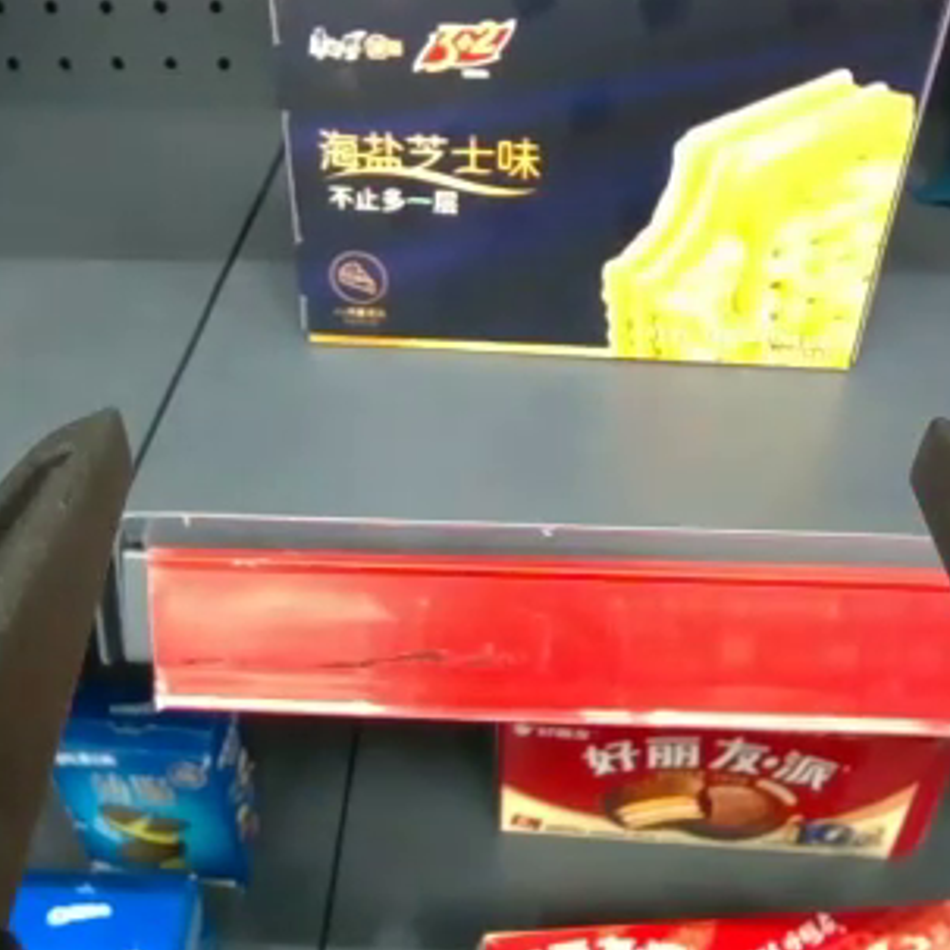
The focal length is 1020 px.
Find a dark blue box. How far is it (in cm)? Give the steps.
Position in the image: (603, 170)
Opposite edges: (288, 145), (908, 163)
Size in pixels = sqrt((908 - 288)^2 + (163 - 145)^2) = 620 px
True size: about 16.5 cm
Depth = focal length * true size / size in pixels = 1020 * 16.5 / 620 = 27.1 cm
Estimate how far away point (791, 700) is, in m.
0.25
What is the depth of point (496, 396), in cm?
29.5
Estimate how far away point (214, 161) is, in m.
0.44
